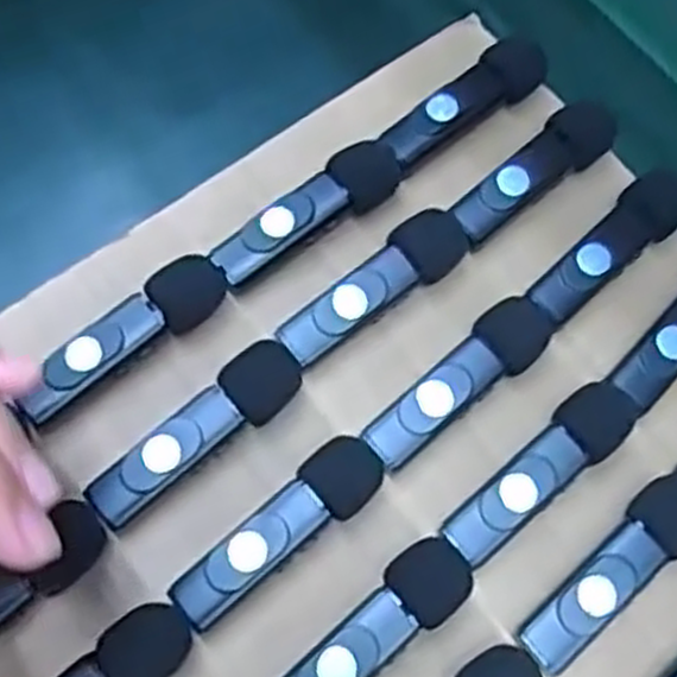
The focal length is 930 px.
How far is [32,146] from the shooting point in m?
0.34

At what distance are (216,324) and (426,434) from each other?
2.78 inches

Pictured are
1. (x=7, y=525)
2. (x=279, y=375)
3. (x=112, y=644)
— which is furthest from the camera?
(x=279, y=375)

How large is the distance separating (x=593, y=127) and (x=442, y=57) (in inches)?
2.34

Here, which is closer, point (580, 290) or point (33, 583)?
point (33, 583)

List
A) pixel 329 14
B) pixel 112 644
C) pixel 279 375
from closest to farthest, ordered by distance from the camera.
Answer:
1. pixel 112 644
2. pixel 279 375
3. pixel 329 14

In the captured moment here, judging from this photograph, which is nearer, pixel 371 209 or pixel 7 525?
pixel 7 525

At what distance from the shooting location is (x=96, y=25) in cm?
34.8

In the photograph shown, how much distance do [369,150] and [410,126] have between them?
0.02 metres

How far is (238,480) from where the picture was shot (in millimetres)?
270

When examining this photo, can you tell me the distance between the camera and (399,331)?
28.3cm

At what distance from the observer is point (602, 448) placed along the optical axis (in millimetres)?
262

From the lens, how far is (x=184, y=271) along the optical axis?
273mm

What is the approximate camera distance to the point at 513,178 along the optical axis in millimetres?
284

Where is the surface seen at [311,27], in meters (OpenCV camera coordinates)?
(-0.010, -0.116, 0.343)

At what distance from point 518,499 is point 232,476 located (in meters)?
0.08

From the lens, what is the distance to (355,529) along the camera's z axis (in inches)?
10.34

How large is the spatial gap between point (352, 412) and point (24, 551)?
0.12 meters

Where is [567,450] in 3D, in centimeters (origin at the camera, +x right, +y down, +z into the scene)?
(6.3, 3.1, 25.8)

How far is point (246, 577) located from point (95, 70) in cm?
19.9

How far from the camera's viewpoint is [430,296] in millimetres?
284

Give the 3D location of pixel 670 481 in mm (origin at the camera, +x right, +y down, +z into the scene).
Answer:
(92, 40, 258)

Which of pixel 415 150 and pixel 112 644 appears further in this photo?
pixel 415 150
